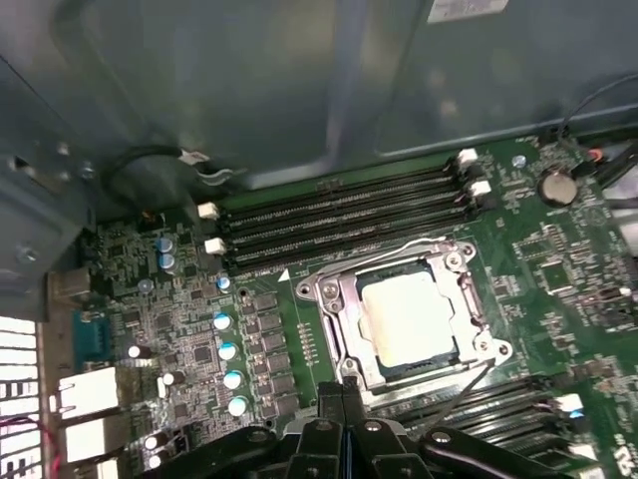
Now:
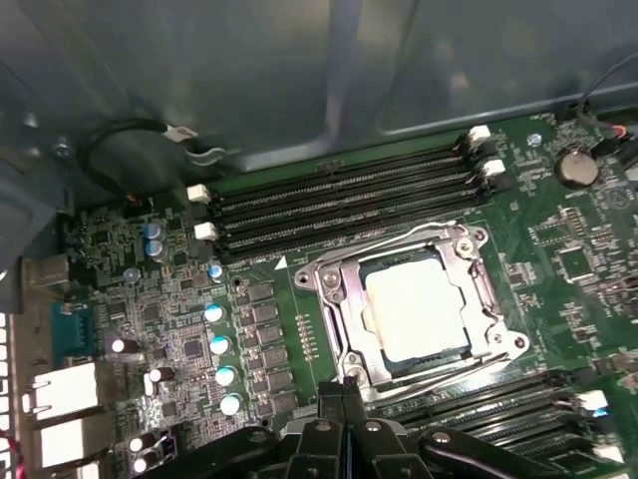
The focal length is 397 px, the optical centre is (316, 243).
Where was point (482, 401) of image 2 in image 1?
[469, 404]
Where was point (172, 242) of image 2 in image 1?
[183, 256]
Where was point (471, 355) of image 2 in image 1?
[459, 361]
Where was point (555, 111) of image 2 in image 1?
[538, 134]
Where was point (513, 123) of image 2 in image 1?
[500, 145]
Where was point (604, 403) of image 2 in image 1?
[580, 405]
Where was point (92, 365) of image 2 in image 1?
[112, 369]
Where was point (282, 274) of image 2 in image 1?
[285, 286]
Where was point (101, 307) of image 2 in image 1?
[117, 316]
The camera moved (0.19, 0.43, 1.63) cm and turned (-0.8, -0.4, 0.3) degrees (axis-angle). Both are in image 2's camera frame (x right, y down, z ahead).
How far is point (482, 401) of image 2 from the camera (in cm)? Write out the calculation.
Same point in image 1: (469, 404)
Lens distortion: small
Corrected for the turn = (469, 404) rotated by (0.8, 0.4, -0.3) degrees = (472, 397)
Disparity in x = 472 - 482 = -10 px
Pixels from centre = 472 - 316 = 156 px
Depth = (focal length · move right - pixels from centre · move ahead) / disparity = (397 · 0.19 - 156 · 1.63) / (-10) = (75.43 - 254.28) / (-10) = -178.85 / (-10) = 17.9 cm
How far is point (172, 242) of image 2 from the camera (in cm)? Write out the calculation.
Same point in image 1: (183, 256)
Lens distortion: small
Corrected for the turn = (183, 256) rotated by (0.8, 0.4, -0.3) degrees = (186, 251)
Disparity in x = 186 - 172 = 14 px
Pixels from centre = 186 - 316 = -130 px
Depth = (focal length · move right - pixels from centre · move ahead) / disparity = (397 · 0.19 - (-130) · 1.63) / 14 = (75.43 - (-211.9)) / 14 = 287.33 / 14 = 20.5 cm
